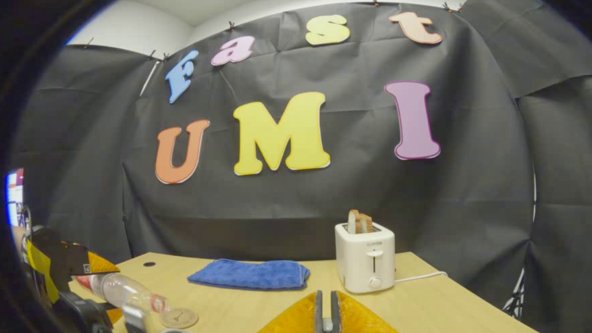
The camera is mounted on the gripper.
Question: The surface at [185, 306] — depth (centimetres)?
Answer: The surface at [185, 306] sits about 40.0 cm away.

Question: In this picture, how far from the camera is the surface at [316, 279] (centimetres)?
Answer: Roughly 56.8 cm.

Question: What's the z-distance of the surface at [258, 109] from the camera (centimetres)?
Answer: The camera is 86.1 cm from the surface at [258, 109].

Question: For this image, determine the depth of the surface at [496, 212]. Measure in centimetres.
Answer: It's roughly 51.3 cm from the lens.

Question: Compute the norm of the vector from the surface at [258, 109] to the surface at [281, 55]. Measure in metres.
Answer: Somewhere around 0.319 m.

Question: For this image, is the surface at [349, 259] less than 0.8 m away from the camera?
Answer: yes

